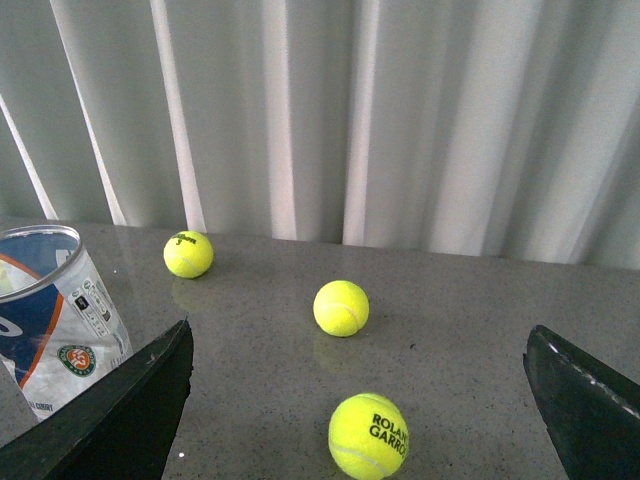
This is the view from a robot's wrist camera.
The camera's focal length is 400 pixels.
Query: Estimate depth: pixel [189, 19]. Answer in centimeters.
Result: around 52.6 centimeters
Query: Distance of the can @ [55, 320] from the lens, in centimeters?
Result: around 26.1 centimeters
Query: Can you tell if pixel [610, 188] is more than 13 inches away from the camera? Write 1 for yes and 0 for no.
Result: 1
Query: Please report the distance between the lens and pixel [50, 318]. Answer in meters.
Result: around 0.258 meters
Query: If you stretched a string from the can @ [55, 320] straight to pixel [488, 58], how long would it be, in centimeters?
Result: around 55.8 centimeters
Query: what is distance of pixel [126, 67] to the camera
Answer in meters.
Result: around 0.590 meters
